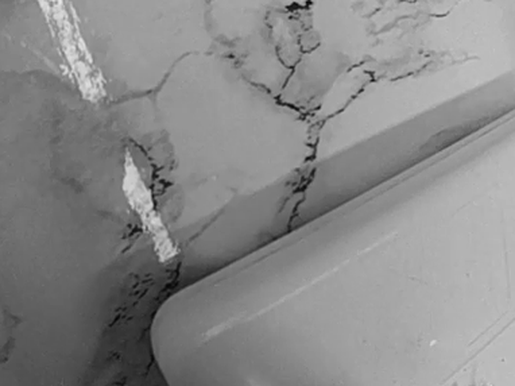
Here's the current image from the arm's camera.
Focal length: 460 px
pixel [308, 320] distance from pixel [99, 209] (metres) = 0.045
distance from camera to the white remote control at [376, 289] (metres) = 0.084
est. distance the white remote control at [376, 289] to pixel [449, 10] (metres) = 0.082
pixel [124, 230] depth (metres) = 0.087
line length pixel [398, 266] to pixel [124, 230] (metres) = 0.054
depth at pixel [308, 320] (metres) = 0.079
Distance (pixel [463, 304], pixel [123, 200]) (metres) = 0.078
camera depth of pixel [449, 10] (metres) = 0.113
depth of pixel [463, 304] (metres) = 0.095
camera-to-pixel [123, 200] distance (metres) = 0.086
